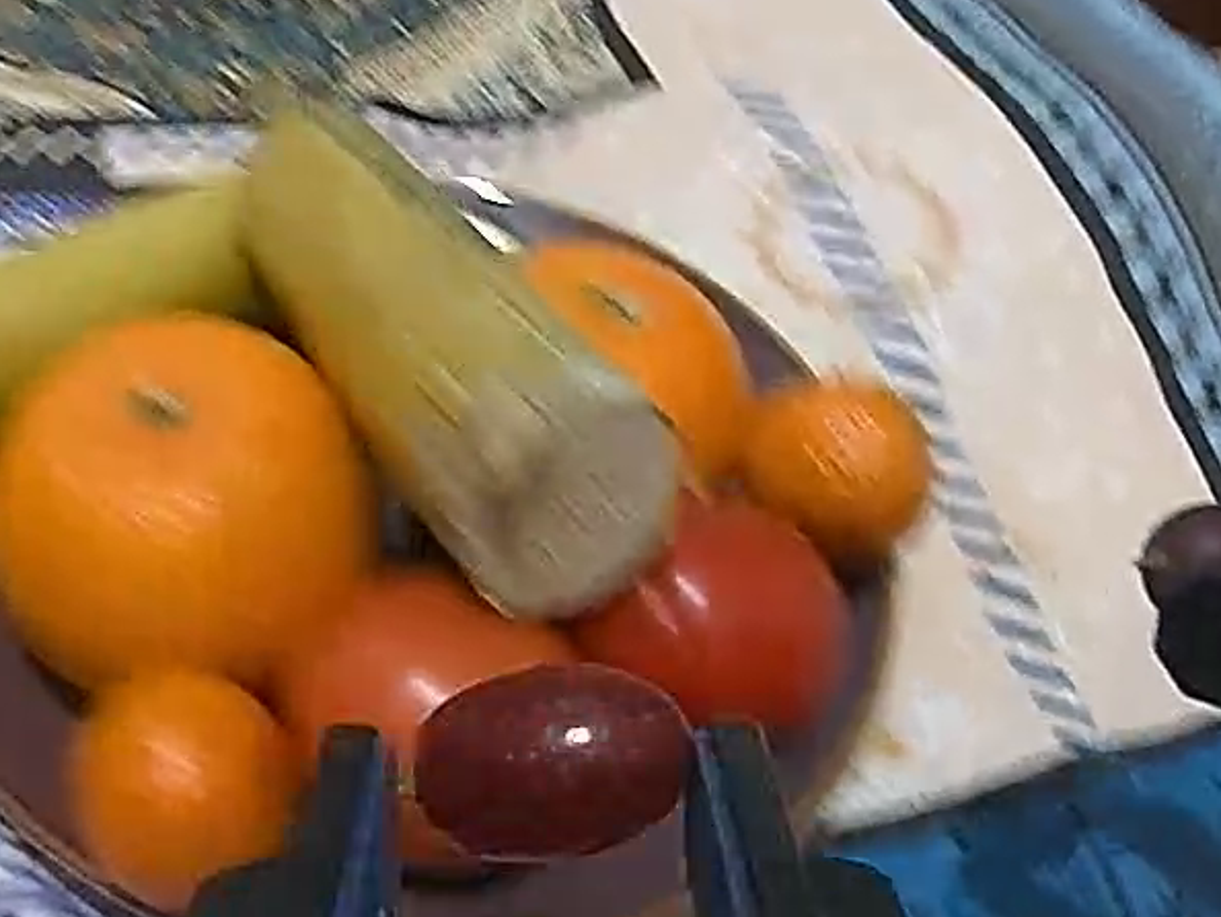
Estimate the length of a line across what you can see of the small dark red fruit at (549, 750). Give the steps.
Real size ≈ 1.9 cm
Edges: (540, 668), (561, 856)
Size in pixels = √((561 - 540)² + (856 - 668)²) = 189 px
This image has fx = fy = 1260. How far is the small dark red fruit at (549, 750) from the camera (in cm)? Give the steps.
Distance = focal length · real size / size in pixels = 1260 · 1.9 / 189 = 12.7 cm
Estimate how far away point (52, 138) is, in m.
0.31
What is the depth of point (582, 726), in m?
0.12
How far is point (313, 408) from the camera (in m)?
0.20
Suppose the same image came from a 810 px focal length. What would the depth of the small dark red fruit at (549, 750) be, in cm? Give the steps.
Distance = focal length · real size / size in pixels = 810 · 1.9 / 189 = 8.1 cm
